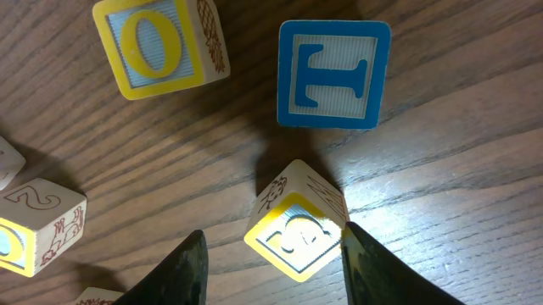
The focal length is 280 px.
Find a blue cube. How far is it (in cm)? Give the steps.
Pixel: (333, 50)
Opposite edges: (332, 127), (335, 20)
Apparent span = √((335 - 332)² + (127 - 20)²) = 107 px
True span ≈ 2.9 cm
Distance = focal length × true span / apparent span = 280 × 2.9 / 107 = 7.6 cm
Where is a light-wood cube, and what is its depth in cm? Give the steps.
Pixel: (42, 207)
Opposite edges: (43, 180), (43, 268)
Apparent span = 268 - 180 = 88 px
True span ≈ 4.3 cm
Distance = focal length × true span / apparent span = 280 × 4.3 / 88 = 13.7 cm
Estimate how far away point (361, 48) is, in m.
0.07
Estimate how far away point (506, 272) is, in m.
0.13
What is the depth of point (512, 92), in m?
0.10
